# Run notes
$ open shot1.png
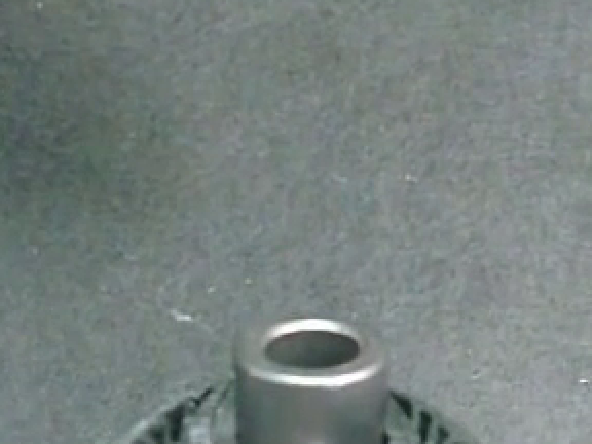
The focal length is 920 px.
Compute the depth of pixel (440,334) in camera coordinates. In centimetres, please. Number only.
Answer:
20.4
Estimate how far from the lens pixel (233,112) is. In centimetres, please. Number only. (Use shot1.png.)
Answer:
20.1
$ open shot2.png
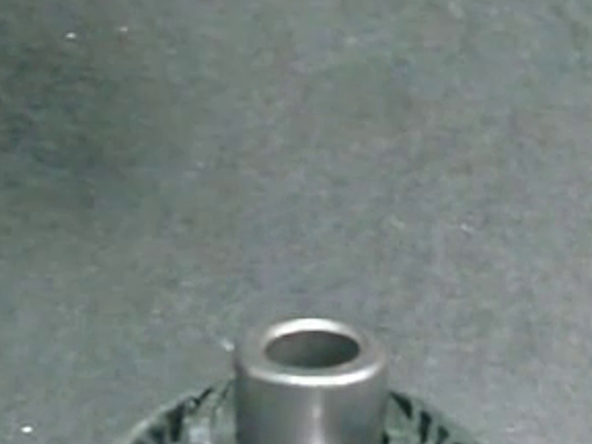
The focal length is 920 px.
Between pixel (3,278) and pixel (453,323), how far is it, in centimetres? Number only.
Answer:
9.7
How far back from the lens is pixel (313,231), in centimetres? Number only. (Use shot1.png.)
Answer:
20.2
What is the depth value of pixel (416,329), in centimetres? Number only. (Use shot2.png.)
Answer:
20.4
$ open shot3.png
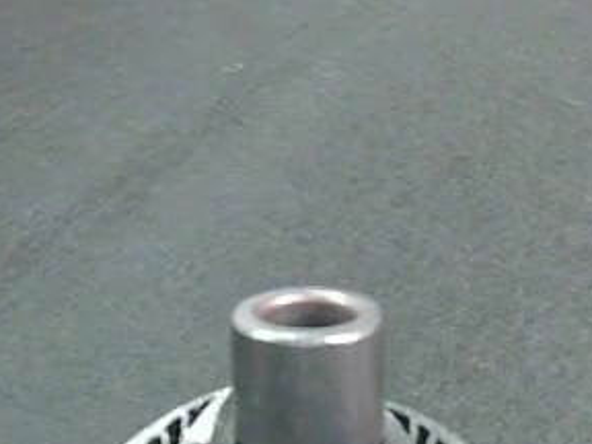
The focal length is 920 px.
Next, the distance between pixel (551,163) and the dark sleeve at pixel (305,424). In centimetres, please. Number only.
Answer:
21.7
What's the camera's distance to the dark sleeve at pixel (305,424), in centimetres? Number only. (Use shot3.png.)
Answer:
11.4
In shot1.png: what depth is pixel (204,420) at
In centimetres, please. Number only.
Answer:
12.0
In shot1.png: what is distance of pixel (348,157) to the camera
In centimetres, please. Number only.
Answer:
20.3
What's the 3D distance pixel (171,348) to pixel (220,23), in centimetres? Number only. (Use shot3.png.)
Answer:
15.3
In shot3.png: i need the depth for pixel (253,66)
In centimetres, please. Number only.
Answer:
34.2
